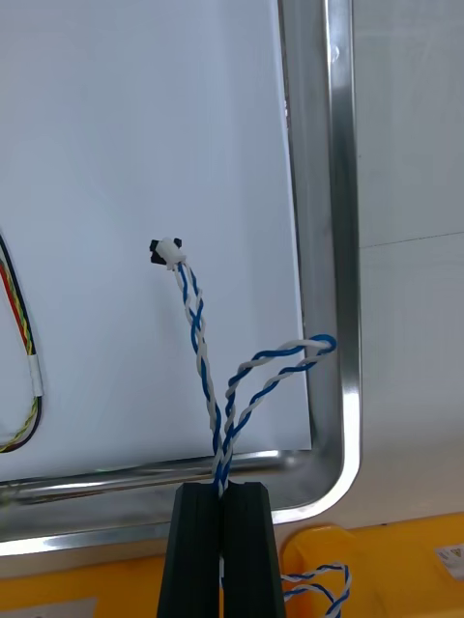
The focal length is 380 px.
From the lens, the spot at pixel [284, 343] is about 20.6 centimeters away.
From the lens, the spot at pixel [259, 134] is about 17.6 centimeters away.
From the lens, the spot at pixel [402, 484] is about 24.1 centimeters away.
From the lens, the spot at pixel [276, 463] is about 22.2 centimeters away.
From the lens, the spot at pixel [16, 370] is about 20.5 centimeters away.
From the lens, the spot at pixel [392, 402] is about 22.4 centimeters away.
